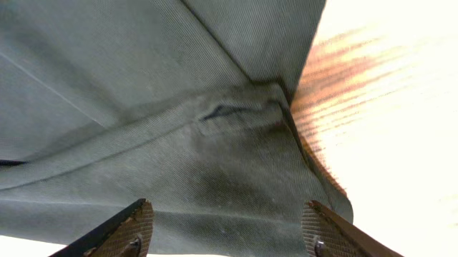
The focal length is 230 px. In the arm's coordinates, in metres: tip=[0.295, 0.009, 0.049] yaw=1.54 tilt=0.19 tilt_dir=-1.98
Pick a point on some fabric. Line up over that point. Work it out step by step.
Fabric: at (148, 84)
Going straight down, the gripper lands at: (242, 153)
Offset right in the image ≈ -0.060 m
Offset up in the image ≈ 0.039 m
Image right, in the arm's axes = (cos(yaw), sin(yaw)) = (cos(1.54), sin(1.54)) = (0.031, 1.000)
Image up, in the arm's axes = (-sin(yaw), cos(yaw)) = (-1.000, 0.031)
Move = offset right × image right + offset up × image up = -0.060 × (0.031, 1.000) + 0.039 × (-1.000, 0.031) = (-0.041, -0.059) m
Target = tip + move = (0.295, 0.009) + (-0.041, -0.059) = (0.254, -0.050) m
Length of the move = √((-0.041)² + (-0.059)²) = 0.072 m
Already lined up (within 0.02 m)? 0.072 ≥ 0.02, so no
